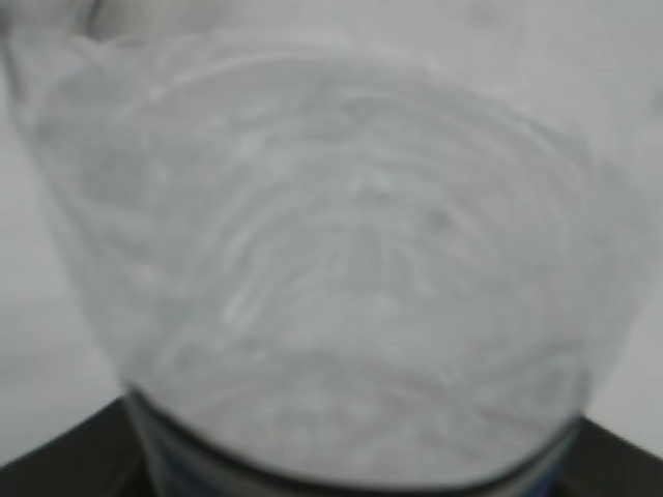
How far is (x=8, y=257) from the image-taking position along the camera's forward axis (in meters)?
0.359

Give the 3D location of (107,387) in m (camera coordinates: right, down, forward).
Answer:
(-0.129, 0.090, 0.293)

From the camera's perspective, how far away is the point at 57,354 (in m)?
0.302

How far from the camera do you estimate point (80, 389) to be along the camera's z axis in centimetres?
28.7

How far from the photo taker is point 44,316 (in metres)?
0.324

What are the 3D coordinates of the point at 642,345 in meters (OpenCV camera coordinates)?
(0.194, 0.072, 0.321)

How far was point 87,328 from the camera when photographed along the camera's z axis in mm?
324

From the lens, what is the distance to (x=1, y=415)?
0.263 metres

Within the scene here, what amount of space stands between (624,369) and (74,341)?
347mm

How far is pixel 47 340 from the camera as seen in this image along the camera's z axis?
0.309 m

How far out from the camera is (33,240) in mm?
379

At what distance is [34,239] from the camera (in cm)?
38.1

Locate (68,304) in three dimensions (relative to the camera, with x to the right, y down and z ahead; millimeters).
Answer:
(-174, 49, 336)
